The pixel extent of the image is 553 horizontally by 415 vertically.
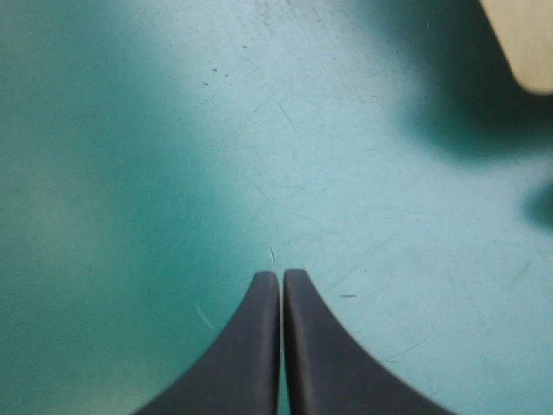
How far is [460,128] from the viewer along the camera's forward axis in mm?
292

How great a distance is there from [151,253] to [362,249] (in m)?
0.13

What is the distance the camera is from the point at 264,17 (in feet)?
1.12

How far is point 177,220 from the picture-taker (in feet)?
0.95

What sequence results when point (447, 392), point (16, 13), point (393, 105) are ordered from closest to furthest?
1. point (447, 392)
2. point (393, 105)
3. point (16, 13)

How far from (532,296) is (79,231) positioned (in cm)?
27.7

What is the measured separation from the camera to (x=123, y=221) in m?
0.29

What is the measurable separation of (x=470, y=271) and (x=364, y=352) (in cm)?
20.4

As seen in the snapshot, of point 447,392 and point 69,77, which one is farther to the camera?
point 69,77

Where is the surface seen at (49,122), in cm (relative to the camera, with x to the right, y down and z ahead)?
(-16.7, -6.3, 32.6)

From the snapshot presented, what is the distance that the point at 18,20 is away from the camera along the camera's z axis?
36.5 centimetres

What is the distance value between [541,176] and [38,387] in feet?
1.07

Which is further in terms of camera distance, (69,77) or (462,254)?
(69,77)

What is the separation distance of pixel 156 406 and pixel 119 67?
32.3 cm

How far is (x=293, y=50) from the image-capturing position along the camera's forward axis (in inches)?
12.90

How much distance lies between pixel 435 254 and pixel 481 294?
3.2 centimetres

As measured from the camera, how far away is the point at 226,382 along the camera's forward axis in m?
0.07

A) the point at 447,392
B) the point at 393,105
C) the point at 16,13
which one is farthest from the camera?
the point at 16,13

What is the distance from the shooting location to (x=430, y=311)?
0.25m

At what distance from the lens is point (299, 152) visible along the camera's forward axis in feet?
0.98

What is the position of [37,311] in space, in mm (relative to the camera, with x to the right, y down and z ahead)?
(-146, 64, 277)

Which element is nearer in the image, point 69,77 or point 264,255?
point 264,255

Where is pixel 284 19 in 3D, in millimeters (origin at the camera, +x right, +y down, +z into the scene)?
(7, -147, 339)
